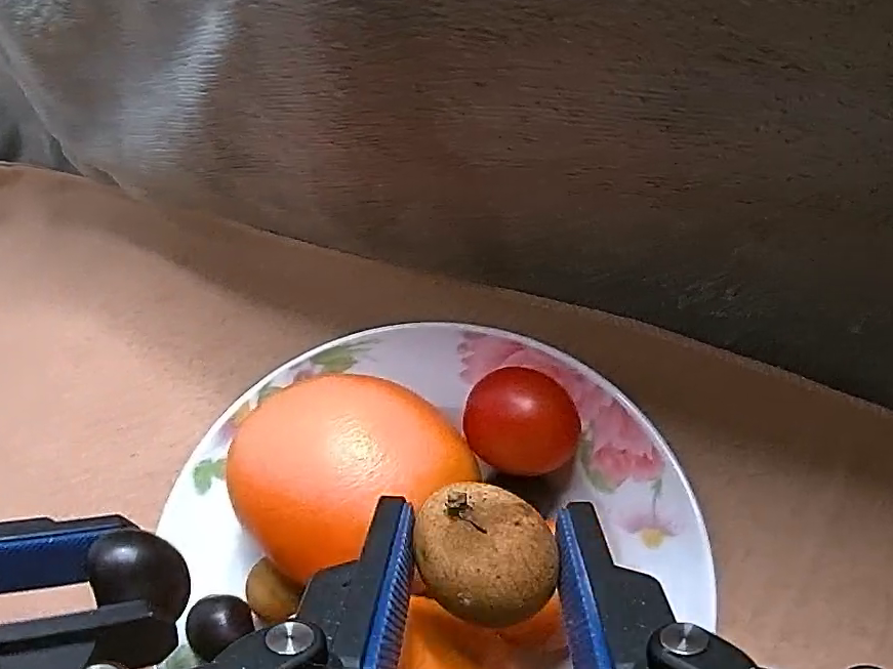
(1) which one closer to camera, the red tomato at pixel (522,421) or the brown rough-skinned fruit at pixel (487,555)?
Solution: The brown rough-skinned fruit is nearer the lens.
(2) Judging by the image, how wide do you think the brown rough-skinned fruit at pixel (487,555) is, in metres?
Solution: Approximately 0.029 metres.
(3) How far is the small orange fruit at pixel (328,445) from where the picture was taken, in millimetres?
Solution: 160 millimetres from the camera.
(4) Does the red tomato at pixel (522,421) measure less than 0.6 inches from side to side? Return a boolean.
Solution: false
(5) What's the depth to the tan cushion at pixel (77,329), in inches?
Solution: It's roughly 11.5 inches from the lens.
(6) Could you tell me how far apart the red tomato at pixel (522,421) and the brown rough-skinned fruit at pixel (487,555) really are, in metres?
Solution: Just about 0.068 metres.
